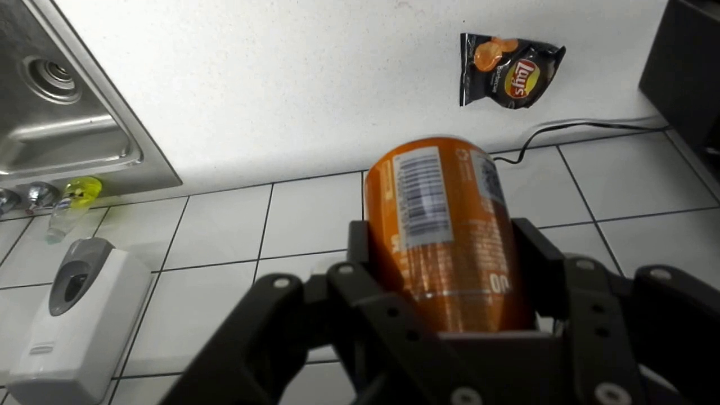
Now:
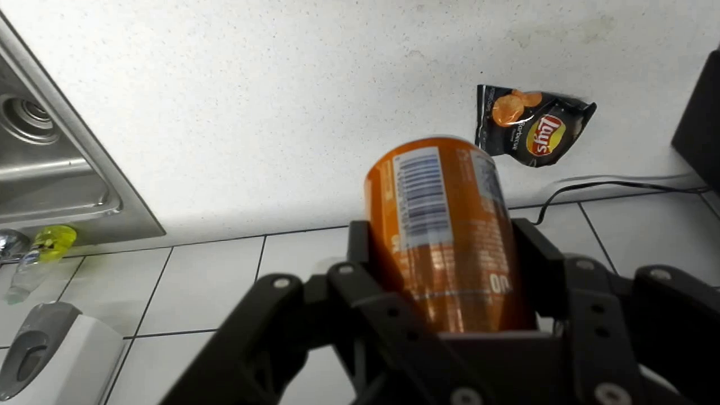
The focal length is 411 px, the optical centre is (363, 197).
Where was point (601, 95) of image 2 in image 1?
[570, 40]
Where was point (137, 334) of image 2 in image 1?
[163, 268]
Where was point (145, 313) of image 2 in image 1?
[168, 253]
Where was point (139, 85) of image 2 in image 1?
[156, 40]
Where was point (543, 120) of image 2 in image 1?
[519, 64]
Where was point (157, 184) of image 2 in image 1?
[173, 135]
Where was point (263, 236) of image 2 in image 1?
[270, 184]
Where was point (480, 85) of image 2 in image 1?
[463, 34]
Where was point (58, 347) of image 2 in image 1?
[98, 274]
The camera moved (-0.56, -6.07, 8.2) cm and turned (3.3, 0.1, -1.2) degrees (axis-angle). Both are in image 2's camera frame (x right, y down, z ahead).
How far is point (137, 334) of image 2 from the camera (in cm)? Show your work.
Match in image 1: (163, 268)
Lens distortion: small
With the camera's turn undone = (163, 268) rotated by (-3.3, -0.1, 1.2) degrees = (158, 288)
Parallax in y = 288 − 334 = -46 px
Pixels from centre = 288 − 197 = 91 px
Depth = (focal length × move down − pixels from centre × move ahead) / parallax = (411 × (-6.07) − 91 × 8.2) / (-46) = (-2494.77 − 746.2) / (-46) = -3240.97 / (-46) = 70.5 cm
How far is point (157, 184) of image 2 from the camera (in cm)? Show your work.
Match in image 1: (173, 135)
Lens distortion: small
With the camera's turn undone = (173, 135) rotated by (-3.3, -0.1, 1.2) degrees = (175, 155)
Parallax in y = 155 − 184 = -29 px
Pixels from centre = 155 − 197 = -42 px
Depth = (focal length × move down − pixels from centre × move ahead) / parallax = (411 × (-6.07) − (-42) × 8.2) / (-29) = (-2494.77 − (-344.4)) / (-29) = -2150.37 / (-29) = 74.2 cm
